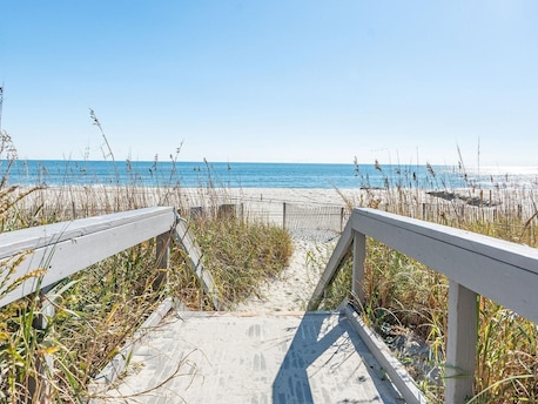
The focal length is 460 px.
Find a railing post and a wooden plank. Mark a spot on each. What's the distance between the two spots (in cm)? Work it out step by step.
Railing post: pixel (358, 269), depth ≈ 422.8 cm
Wooden plank: pixel (331, 268), depth ≈ 481.9 cm
Gap in the image plane ≈ 17.3 cm
Depth gap = 481.9 − 422.8 = 59.1 cm
Distance = √(gap in the image plane² + depth gap²) = √(17.3² + 59.1²) = 61.6 cm
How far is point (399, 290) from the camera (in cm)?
437.4
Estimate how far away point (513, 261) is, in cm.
207.2
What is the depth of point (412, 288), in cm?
431.0
